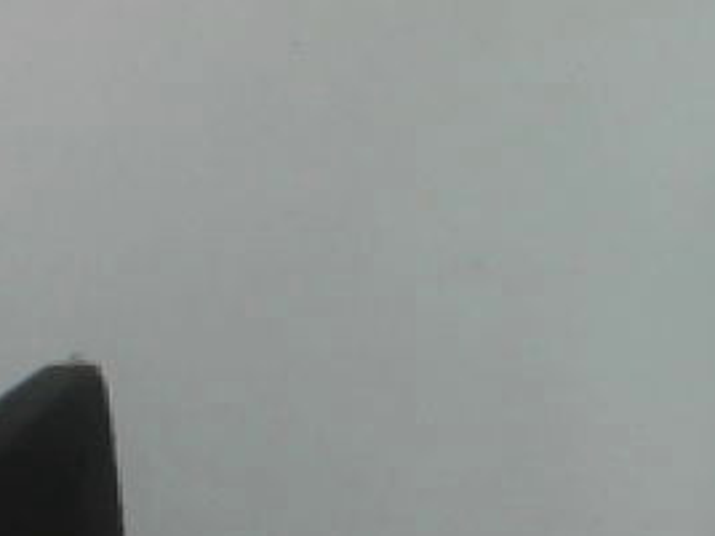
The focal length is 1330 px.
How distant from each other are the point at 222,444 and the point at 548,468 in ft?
0.278

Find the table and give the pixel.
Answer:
(548, 174)

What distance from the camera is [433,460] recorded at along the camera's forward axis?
0.349 metres

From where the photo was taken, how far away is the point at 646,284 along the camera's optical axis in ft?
1.175

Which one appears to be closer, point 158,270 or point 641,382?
point 641,382

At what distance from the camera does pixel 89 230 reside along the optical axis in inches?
15.85

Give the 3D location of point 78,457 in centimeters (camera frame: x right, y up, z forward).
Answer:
(-2.2, -1.5, 11.7)

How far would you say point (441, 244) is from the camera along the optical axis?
37.7 cm

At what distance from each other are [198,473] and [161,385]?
0.091ft

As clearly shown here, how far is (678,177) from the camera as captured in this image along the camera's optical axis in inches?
14.63

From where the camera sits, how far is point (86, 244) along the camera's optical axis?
40.1 cm

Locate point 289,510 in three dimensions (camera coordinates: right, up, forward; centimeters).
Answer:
(-1.6, -6.0, 35.1)

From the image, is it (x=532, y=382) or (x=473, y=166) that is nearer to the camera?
(x=532, y=382)

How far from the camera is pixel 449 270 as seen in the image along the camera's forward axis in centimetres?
37.2

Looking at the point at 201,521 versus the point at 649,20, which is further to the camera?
the point at 649,20

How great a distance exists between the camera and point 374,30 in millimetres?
418

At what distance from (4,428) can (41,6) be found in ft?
1.187

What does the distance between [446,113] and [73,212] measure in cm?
11.2
